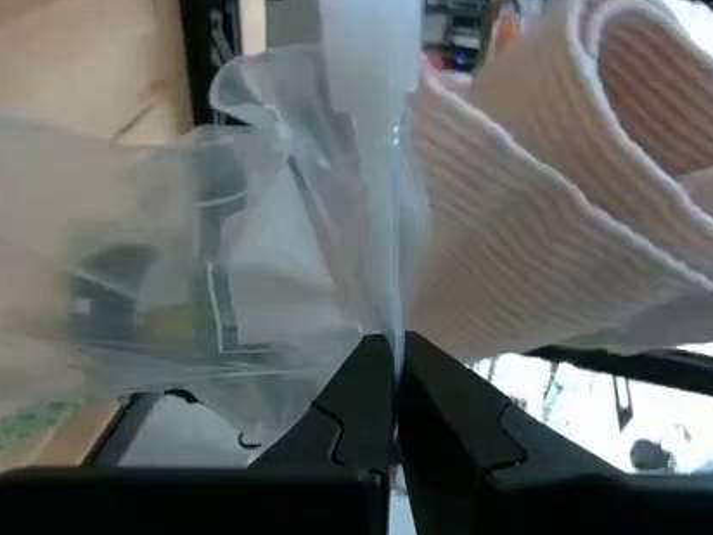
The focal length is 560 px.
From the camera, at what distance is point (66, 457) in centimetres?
40.6

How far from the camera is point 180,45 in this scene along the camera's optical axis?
0.446 meters

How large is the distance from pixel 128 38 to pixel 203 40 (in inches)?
3.31

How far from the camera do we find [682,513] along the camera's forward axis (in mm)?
36

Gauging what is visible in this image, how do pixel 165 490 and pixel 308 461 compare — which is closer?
pixel 165 490

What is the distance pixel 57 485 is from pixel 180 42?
0.471 meters

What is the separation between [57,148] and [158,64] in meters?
0.151

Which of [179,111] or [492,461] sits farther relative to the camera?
[179,111]

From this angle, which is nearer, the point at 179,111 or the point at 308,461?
the point at 308,461

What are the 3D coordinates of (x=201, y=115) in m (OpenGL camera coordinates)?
(-0.138, 0.135, -0.489)

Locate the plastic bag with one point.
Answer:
(123,270)

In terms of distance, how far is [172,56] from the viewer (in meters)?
0.434

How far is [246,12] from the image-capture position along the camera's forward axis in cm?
49.3

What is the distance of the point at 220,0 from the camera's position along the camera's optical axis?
441 millimetres

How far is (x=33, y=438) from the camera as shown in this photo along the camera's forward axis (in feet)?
1.203

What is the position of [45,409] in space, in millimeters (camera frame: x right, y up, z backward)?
(-213, -97, -374)

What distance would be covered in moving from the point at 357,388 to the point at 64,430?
0.395 metres

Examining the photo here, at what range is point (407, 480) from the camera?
90 mm
